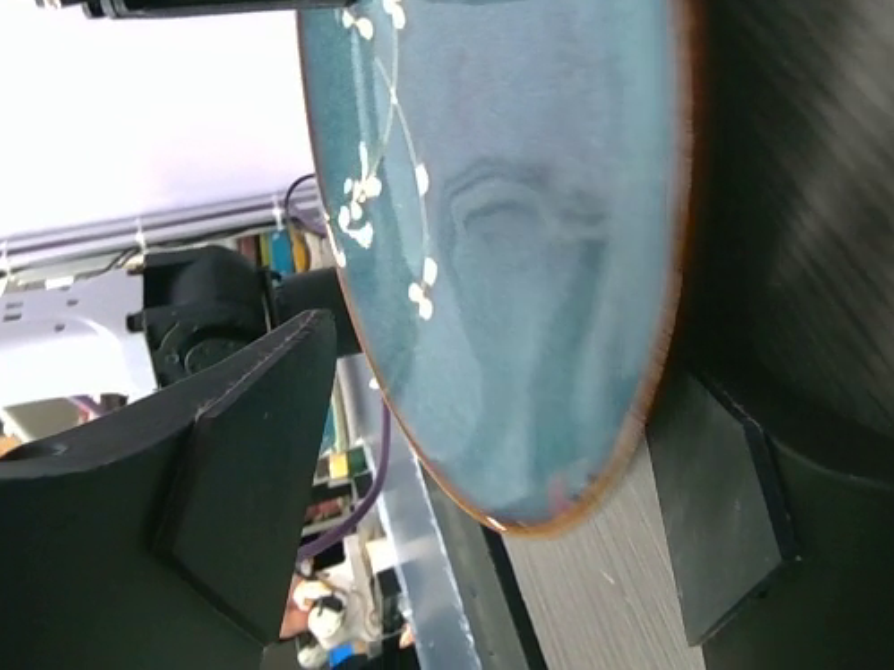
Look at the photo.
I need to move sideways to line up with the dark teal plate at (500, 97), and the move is 3 millimetres to the right.
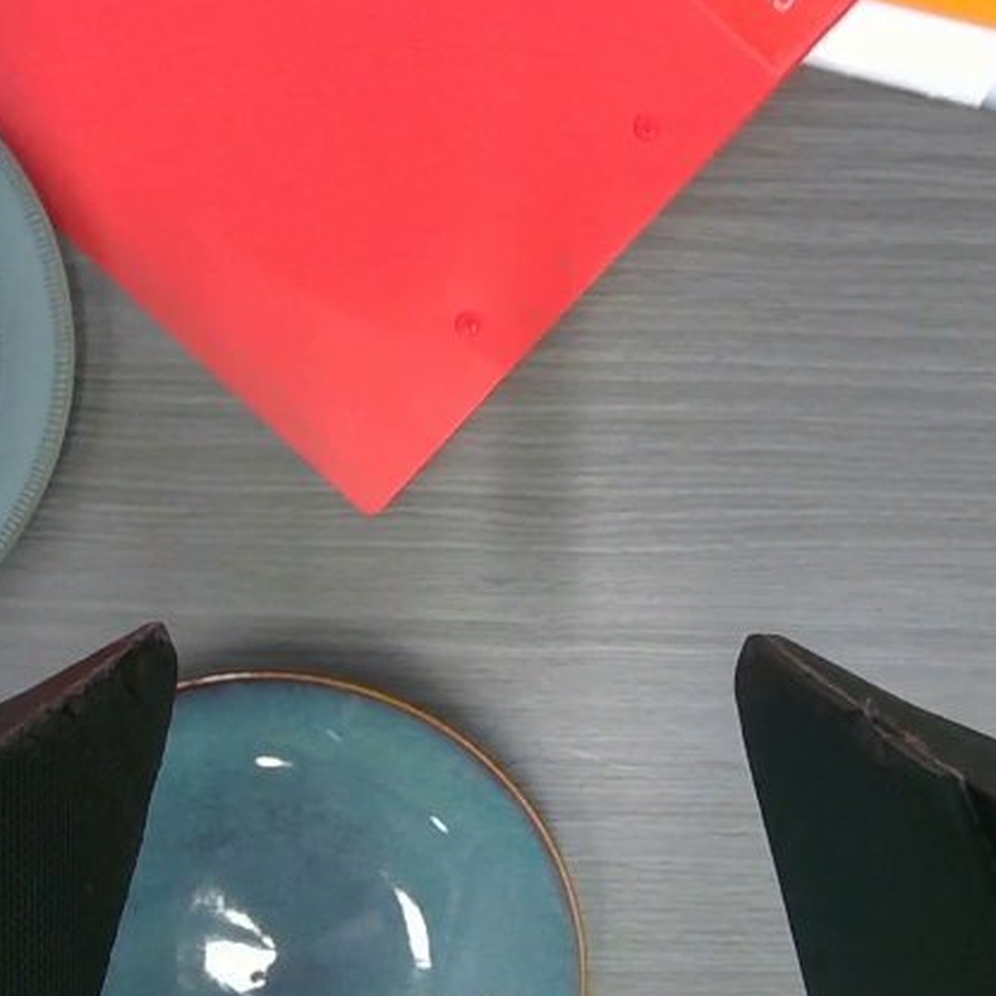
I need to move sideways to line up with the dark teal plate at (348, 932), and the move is 46 millimetres to the left.
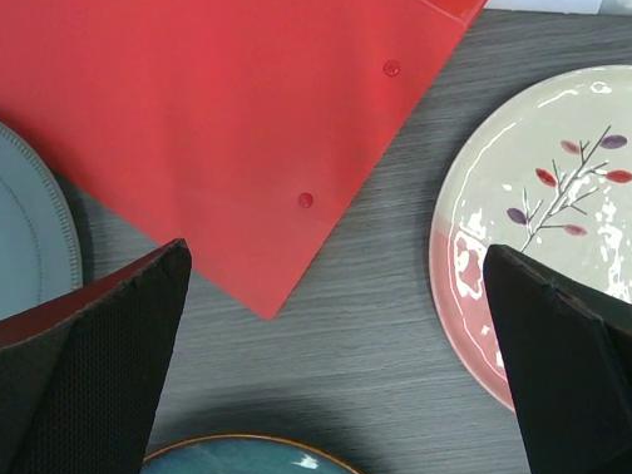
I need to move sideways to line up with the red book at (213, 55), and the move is 74 millimetres to the left.
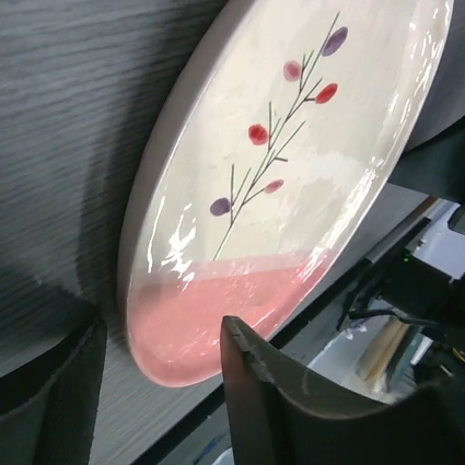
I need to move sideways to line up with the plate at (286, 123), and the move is 43 millimetres to the right.
